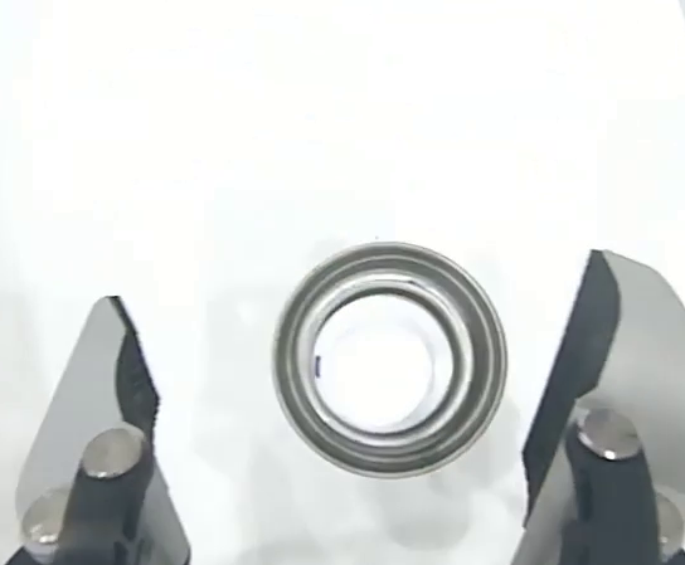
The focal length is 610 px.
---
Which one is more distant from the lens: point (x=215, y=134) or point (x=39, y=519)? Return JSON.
{"answer": "point (x=215, y=134)"}
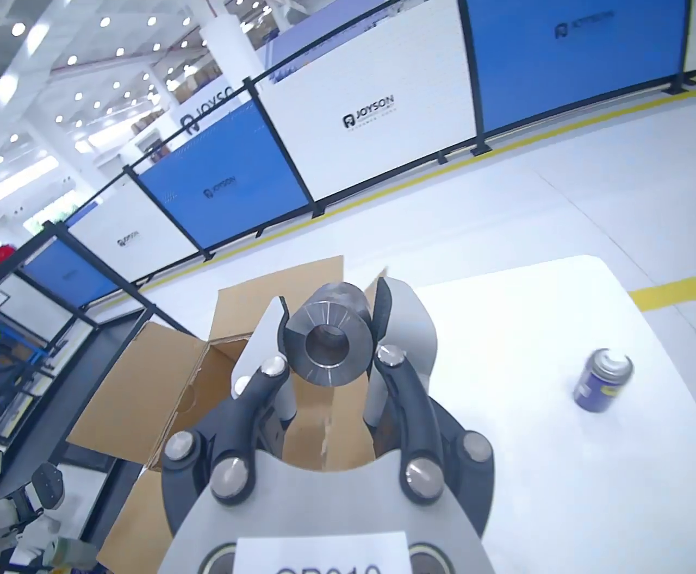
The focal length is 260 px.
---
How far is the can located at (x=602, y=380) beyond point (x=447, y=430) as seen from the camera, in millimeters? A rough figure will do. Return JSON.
{"answer_mm": 205}
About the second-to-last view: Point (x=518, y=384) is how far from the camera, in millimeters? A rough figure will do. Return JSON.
{"answer_mm": 198}
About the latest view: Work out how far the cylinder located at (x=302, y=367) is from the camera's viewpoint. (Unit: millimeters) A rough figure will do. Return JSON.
{"answer_mm": 107}
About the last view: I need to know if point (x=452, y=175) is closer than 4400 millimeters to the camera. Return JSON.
{"answer": true}
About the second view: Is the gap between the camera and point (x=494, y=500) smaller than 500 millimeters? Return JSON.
{"answer": true}
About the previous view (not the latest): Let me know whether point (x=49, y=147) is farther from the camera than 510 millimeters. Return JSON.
{"answer": false}
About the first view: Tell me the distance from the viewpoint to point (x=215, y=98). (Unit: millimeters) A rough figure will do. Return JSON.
{"answer_mm": 215}
